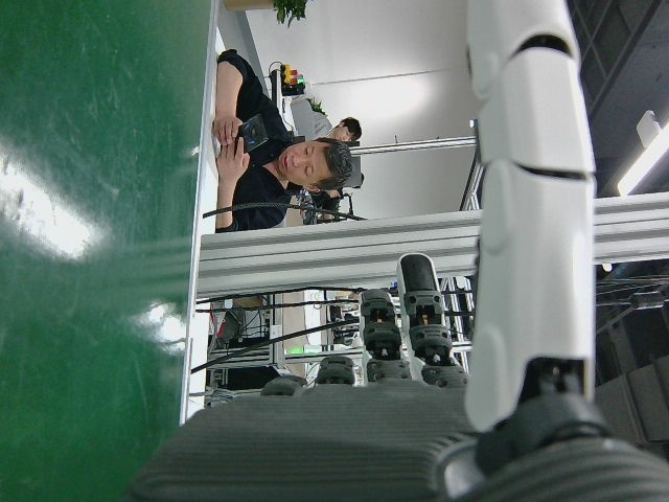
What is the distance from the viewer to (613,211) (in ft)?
1.607

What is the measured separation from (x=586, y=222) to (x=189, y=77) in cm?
34.8

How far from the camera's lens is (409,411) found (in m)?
0.085

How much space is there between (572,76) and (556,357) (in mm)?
40

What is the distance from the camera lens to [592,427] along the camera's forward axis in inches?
2.34

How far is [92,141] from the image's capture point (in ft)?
0.677

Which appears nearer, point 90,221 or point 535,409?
point 535,409

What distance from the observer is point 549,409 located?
0.199 ft

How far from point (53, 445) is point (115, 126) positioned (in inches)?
5.58

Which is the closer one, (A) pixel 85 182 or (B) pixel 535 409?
(B) pixel 535 409

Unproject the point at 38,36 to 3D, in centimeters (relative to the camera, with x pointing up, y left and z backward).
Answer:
(7.9, 10.7, -17.3)

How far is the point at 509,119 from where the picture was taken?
7.0cm

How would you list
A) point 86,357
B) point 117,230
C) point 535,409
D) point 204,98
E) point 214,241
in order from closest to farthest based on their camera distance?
point 535,409 → point 86,357 → point 117,230 → point 204,98 → point 214,241

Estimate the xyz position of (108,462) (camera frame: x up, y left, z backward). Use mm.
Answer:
(-86, 94, -199)

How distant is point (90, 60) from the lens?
0.210m

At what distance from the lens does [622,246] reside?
47.9 centimetres

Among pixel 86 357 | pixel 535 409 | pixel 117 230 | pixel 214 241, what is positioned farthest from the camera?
pixel 214 241

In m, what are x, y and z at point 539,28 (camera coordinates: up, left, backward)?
(0.033, -0.030, -0.071)

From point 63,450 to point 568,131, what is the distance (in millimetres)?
184

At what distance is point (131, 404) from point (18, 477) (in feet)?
0.261

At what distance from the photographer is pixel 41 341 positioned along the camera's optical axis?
0.161 meters

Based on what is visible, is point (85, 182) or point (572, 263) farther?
point (85, 182)
